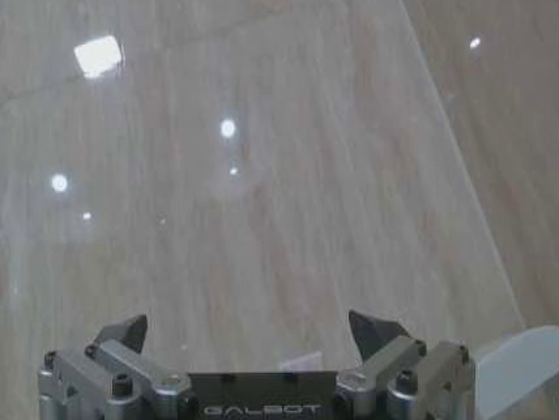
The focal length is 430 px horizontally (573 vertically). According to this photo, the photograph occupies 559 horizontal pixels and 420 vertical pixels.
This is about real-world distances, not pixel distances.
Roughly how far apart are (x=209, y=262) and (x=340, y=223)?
0.592ft

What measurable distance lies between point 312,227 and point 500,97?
0.872 ft

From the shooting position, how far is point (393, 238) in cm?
57.7

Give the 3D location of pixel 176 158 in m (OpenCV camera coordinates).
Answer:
(-0.155, -0.058, 0.633)

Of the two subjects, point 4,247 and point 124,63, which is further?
point 124,63

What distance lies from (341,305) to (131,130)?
37.7 cm

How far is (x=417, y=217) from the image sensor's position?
586mm

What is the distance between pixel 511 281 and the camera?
0.55 meters

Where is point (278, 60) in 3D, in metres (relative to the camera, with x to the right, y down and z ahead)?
(-0.002, -0.180, 0.687)

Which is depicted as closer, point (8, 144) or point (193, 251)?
point (193, 251)

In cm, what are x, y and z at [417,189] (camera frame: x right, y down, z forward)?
(18.5, -2.2, 60.0)

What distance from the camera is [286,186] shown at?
610mm

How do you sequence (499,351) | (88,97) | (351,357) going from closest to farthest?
(499,351)
(351,357)
(88,97)

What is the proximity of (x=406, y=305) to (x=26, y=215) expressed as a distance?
1.799 ft

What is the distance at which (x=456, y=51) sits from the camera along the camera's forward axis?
2.038ft

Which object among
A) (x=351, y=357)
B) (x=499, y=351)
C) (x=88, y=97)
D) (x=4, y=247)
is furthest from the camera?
(x=88, y=97)

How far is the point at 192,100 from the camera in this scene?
2.198ft

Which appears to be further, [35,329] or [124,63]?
[124,63]

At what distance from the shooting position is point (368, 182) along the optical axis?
0.61 metres

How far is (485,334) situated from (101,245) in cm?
50.3

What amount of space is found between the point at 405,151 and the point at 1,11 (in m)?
0.74

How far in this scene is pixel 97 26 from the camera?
2.393ft

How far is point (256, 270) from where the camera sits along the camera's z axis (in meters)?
0.57
